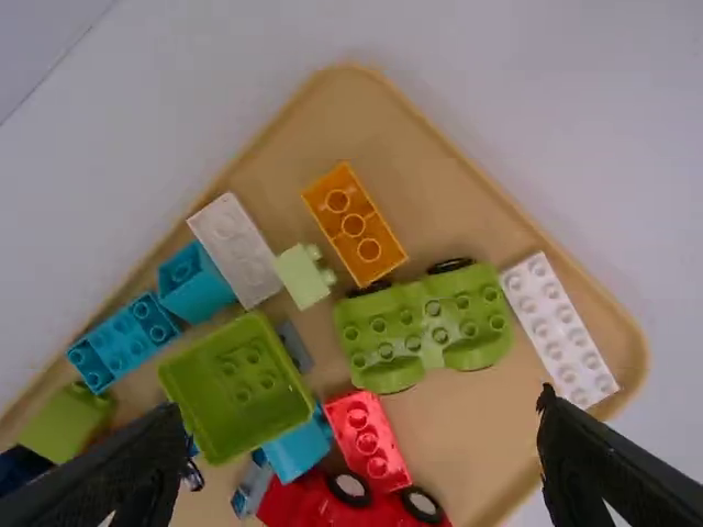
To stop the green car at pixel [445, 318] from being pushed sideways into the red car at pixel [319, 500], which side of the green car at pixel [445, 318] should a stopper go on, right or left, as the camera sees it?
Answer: left
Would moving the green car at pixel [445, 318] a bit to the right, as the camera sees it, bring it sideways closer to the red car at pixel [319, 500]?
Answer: no
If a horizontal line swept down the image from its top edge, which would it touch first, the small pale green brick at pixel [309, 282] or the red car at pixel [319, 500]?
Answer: the small pale green brick
